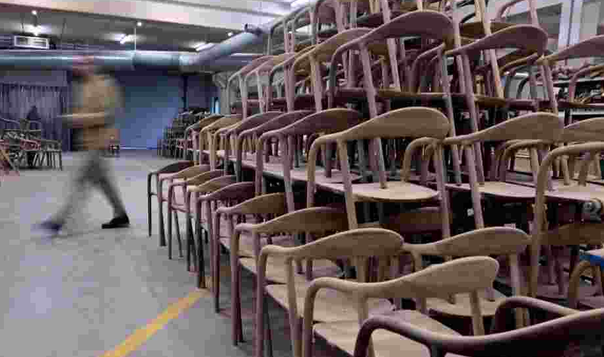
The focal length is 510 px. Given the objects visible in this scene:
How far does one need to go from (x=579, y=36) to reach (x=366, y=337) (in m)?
7.03

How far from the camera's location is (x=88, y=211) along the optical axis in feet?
19.4

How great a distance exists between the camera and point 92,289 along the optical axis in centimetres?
321

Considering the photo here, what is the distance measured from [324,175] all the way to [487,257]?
130cm

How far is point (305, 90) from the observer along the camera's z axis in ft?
12.8

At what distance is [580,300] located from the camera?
1709 millimetres

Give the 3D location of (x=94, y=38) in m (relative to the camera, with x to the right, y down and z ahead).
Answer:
(-6.01, -4.04, 14.50)

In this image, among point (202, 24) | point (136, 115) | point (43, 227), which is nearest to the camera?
point (43, 227)

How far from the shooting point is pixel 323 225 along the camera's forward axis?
1889mm

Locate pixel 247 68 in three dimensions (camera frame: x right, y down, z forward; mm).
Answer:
(-379, -772, 3531)

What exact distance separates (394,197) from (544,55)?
151 centimetres

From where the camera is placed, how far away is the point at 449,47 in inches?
88.7

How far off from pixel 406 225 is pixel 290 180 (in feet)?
1.80

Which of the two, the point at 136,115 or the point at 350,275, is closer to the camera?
the point at 350,275

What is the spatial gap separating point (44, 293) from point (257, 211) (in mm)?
1676

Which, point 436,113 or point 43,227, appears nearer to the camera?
point 436,113

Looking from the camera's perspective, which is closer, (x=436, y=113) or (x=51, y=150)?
(x=436, y=113)

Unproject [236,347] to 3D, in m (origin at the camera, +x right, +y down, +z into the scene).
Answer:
(-0.30, 0.78, 2.36)

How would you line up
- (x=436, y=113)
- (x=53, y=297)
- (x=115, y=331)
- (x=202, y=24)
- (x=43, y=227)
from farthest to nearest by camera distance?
(x=202, y=24), (x=43, y=227), (x=53, y=297), (x=115, y=331), (x=436, y=113)

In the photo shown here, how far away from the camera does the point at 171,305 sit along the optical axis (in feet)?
9.66

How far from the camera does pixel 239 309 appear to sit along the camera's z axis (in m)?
2.31

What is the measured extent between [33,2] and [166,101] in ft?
34.6

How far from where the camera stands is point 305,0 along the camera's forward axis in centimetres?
1028
